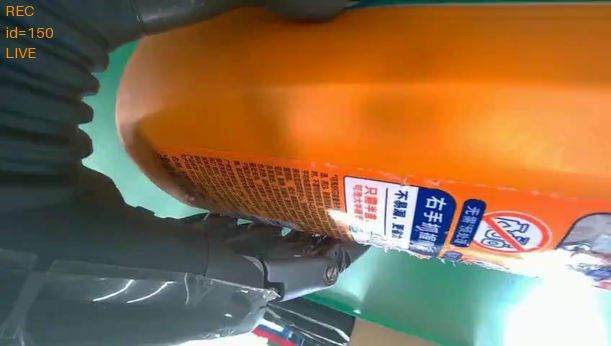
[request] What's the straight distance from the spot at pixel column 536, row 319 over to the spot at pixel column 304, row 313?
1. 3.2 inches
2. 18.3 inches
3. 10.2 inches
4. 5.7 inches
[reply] 2
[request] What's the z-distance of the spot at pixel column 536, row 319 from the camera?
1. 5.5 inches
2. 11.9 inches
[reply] 2
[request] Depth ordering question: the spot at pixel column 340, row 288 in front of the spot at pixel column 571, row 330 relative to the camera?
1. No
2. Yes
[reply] 1
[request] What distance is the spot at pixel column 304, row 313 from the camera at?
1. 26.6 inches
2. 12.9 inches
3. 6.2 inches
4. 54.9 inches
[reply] 1
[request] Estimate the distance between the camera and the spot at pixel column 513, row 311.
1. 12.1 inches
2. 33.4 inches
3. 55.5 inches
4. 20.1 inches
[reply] 1
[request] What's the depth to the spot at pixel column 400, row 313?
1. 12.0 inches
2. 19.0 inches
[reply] 2
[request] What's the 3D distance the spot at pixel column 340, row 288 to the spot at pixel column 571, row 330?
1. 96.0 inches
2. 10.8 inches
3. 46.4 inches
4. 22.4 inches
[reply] 2
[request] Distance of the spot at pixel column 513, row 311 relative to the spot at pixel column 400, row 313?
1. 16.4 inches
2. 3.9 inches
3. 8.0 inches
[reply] 3
